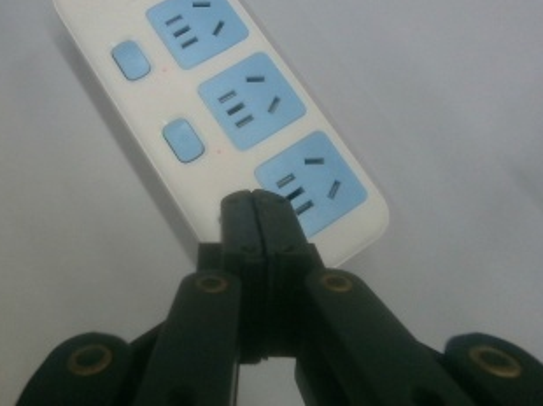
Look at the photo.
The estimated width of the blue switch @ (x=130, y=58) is 0.012 meters.
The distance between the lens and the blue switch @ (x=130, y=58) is 0.160 meters.
